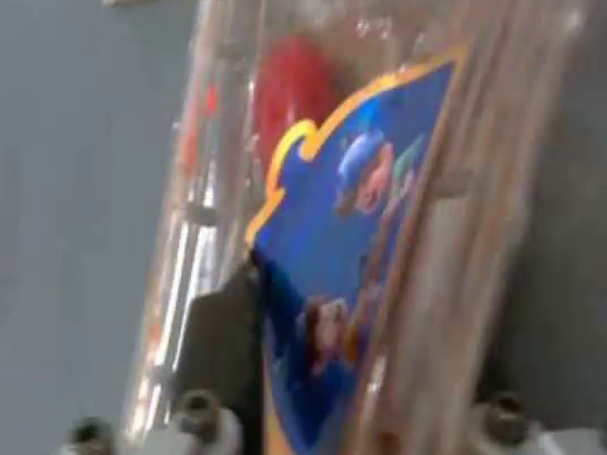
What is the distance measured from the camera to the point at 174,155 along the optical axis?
0.627ft

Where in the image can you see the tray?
[362, 174]

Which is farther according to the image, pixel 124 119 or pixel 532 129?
pixel 124 119

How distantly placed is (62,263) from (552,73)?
182mm

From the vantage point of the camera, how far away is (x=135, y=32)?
0.222 m

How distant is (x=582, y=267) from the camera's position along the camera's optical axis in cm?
11.6

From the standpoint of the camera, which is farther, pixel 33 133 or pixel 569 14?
pixel 33 133

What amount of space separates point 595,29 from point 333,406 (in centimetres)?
8.4

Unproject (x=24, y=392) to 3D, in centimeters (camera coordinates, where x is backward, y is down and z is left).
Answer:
(-21.4, 5.1, 11.4)

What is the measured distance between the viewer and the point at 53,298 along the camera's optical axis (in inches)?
8.52

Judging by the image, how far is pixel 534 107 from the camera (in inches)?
4.94

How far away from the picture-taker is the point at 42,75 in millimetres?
258

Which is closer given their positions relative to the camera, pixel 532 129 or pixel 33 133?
pixel 532 129

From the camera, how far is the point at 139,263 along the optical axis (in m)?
0.192

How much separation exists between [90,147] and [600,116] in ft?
0.595

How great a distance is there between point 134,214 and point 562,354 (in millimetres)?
145

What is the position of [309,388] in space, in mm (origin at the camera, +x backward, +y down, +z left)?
(-121, 27, -1)

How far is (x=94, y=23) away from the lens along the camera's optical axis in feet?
0.792
